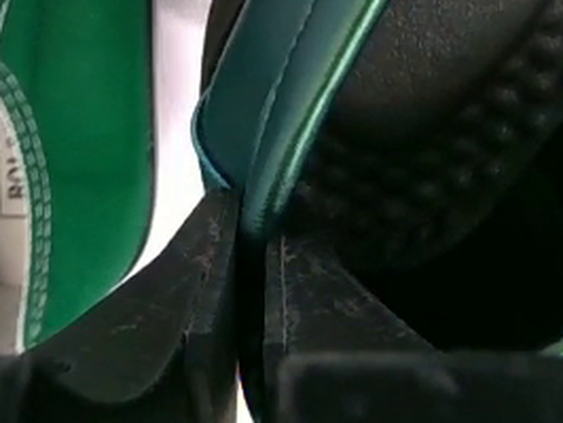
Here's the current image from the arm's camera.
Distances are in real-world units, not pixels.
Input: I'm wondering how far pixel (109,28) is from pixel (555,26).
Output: 10.5 centimeters
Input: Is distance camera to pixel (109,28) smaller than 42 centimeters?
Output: Yes
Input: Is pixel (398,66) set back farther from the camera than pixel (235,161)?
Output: Yes
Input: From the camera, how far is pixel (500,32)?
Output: 17.2 centimeters
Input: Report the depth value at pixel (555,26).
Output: 16.9 centimeters
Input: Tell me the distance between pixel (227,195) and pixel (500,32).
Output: 7.3 centimeters
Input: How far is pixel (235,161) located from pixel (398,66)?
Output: 6.4 centimeters
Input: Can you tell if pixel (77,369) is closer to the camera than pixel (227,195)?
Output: Yes
